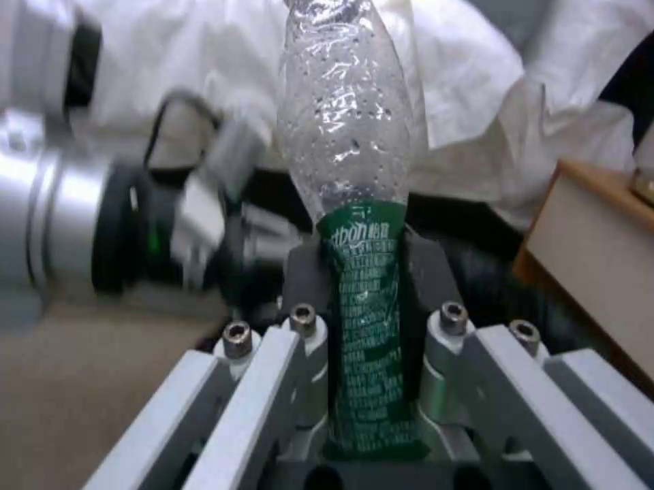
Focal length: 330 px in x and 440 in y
Query: In this picture, how far from the camera is the point at (535, 195)? Give it in centimetres.
Result: 79.6 cm.
Query: Where along the depth axis is the point at (578, 286), counting from the camera? Give it in centimetres.
Result: 62.7 cm.
Query: In this picture, how far from the camera is the point at (122, 412)? Give it in centimetres.
Result: 58.4 cm.
Query: depth check: the point at (308, 21) beyond the point at (144, 32)? Answer yes or no.
Result: No.
